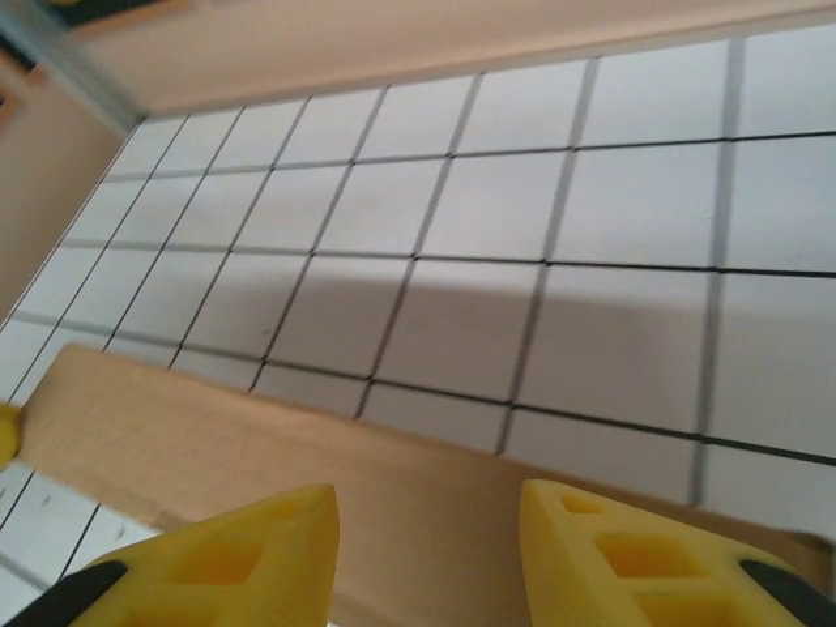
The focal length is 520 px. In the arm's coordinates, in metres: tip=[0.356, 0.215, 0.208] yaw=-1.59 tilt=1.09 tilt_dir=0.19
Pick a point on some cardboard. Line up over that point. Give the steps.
Cardboard: at (196, 431)
Where the gripper would land: (510, 556)
Gap right in the image ~ -0.098 m
Gap up in the image ~ 0.043 m
Image right, in the arm's axes = (cos(yaw), sin(yaw)) = (cos(-1.59), sin(-1.59)) = (-0.019, -1.000)
Image up, in the arm's axes = (-sin(yaw), cos(yaw)) = (1.000, -0.019)
Move = gap right * image right + gap up * image up = -0.098 * (-0.019, -1.000) + 0.043 * (1.000, -0.019) = (0.045, 0.097) m
Goal = tip + move = (0.356, 0.215) + (0.045, 0.097) = (0.401, 0.312) m
Distance to move = sqrt(0.045**2 + 0.097**2) = 0.107 m
Lined up before moving (within 0.02 m)? 0.107 >= 0.02, so no
